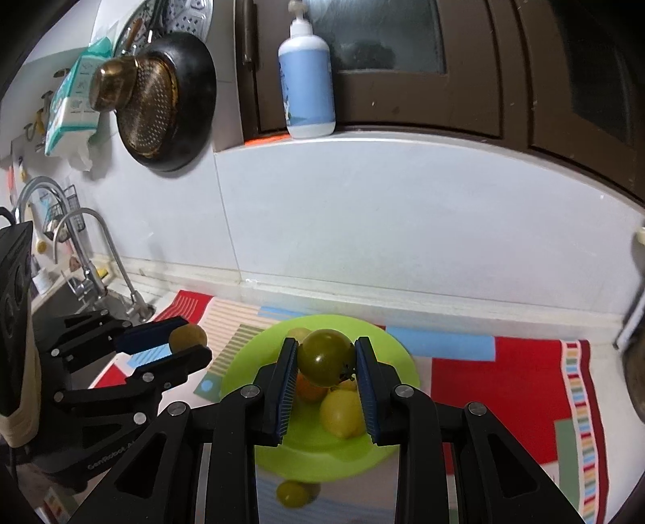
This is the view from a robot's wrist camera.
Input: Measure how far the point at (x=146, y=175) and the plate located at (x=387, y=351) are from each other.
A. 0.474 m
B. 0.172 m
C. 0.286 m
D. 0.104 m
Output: A
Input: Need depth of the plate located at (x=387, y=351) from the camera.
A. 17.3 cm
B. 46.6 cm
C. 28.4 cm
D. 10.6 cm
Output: C
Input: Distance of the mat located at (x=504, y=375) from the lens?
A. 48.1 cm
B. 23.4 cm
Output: B
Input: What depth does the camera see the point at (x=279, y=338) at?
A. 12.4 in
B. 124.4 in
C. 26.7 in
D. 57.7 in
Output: A
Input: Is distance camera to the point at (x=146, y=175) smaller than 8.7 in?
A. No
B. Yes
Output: A
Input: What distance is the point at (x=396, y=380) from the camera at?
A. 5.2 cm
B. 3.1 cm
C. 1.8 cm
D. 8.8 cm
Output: D
